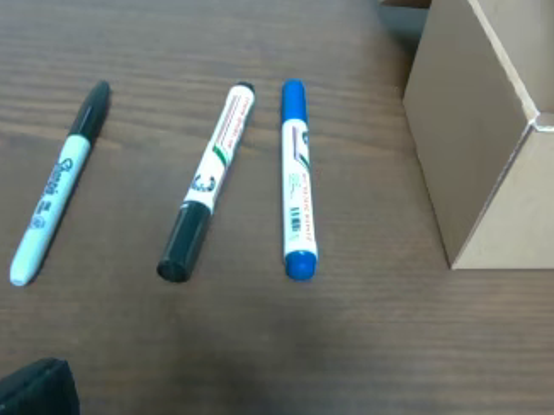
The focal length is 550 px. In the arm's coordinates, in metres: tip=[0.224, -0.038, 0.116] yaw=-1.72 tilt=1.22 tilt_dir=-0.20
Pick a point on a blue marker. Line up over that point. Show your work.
Blue marker: pixel (301, 252)
Where the gripper would land: below the image
Offset right in the image ≈ 0.006 m
Offset up in the image ≈ 0.116 m
Image right, in the arm's axes = (cos(yaw), sin(yaw)) = (cos(-1.72), sin(-1.72)) = (-0.149, -0.989)
Image up, in the arm's axes = (-sin(yaw), cos(yaw)) = (0.989, -0.149)
Move = offset right × image right + offset up × image up = 0.006 × (-0.149, -0.989) + 0.116 × (0.989, -0.149) = (0.114, -0.023) m
New position = tip + move = (0.224, -0.038) + (0.114, -0.023) = (0.338, -0.061) m
Distance to move = √(0.114² + (-0.023)²) = 0.116 m
Lined up to begin with (within 0.02 m)? 0.116 ≥ 0.02, so no
